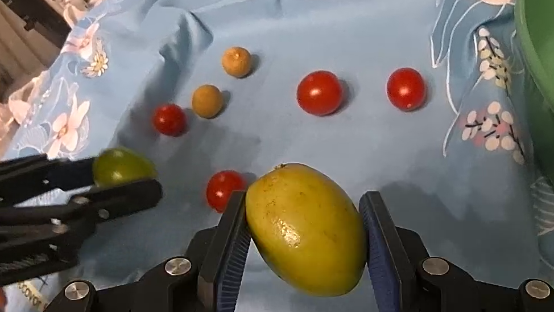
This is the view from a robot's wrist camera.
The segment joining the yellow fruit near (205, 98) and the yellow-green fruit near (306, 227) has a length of 20.2 centimetres.
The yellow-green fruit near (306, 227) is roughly 3.1 centimetres across.
